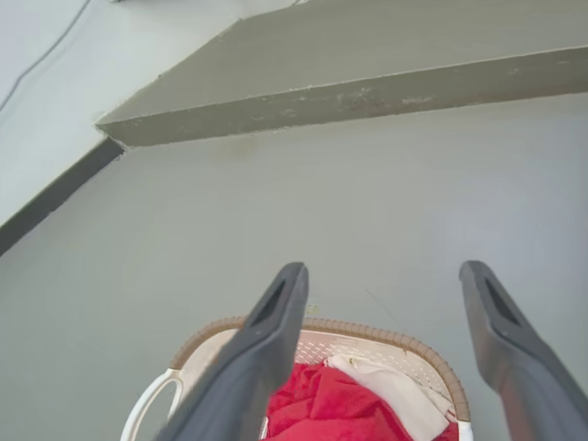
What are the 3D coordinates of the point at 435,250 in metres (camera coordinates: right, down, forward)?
(0.174, 0.037, 0.457)

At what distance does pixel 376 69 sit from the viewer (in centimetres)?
56.3

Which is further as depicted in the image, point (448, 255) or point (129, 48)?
point (129, 48)

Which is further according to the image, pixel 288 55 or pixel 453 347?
pixel 288 55

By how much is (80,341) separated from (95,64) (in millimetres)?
503

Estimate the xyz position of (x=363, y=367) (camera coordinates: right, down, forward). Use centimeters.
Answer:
(6.4, 13.8, 35.1)

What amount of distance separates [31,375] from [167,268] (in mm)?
291

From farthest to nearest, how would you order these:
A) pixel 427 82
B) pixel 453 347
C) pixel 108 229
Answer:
pixel 108 229 → pixel 427 82 → pixel 453 347

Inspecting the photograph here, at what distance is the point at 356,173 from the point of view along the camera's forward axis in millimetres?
579

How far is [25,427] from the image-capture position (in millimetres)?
647

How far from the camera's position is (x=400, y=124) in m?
0.59

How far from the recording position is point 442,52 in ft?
1.70

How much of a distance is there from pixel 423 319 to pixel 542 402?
1.273ft

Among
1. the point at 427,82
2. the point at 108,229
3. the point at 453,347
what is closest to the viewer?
the point at 453,347

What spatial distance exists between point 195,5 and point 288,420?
0.77 meters

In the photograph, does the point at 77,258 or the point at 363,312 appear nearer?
the point at 363,312

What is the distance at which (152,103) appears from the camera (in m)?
0.82

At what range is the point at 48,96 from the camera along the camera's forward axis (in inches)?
31.89

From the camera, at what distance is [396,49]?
0.56m

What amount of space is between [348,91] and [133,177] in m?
0.49

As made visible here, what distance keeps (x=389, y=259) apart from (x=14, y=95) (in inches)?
28.88

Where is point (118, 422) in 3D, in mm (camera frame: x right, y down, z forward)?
(-235, 276, 557)

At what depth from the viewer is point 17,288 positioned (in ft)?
2.79
